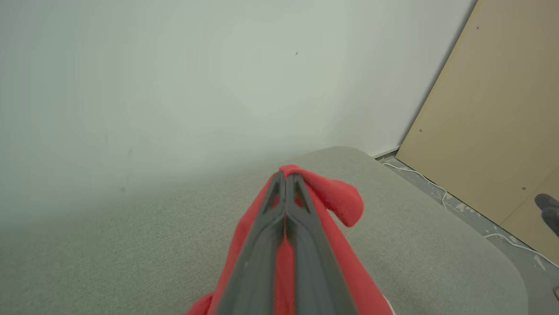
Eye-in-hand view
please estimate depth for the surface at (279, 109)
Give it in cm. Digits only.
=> 59.3
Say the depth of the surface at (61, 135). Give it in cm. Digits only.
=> 36.4
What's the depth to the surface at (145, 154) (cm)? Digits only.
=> 46.3
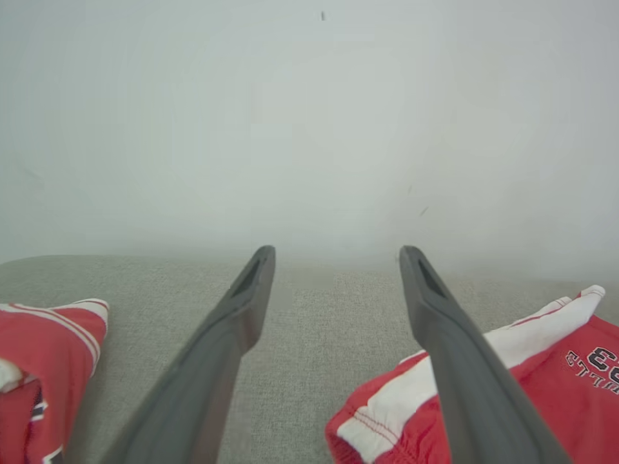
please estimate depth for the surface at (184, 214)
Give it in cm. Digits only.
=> 46.8
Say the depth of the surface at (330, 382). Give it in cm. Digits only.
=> 21.9
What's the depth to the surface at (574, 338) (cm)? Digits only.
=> 25.7
